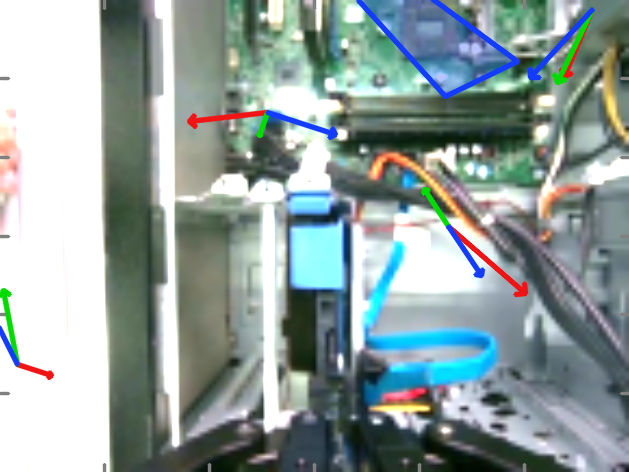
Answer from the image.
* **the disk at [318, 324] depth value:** 17.2 centimeters.
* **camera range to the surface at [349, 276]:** 17.7 centimeters.
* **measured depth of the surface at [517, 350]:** 31.5 centimeters.
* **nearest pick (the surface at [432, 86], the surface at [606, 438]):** The surface at [606, 438].
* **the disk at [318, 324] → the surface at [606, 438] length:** 17.6 centimeters.
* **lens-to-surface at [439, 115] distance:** 29.1 centimeters.
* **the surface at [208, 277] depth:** 26.6 centimeters.
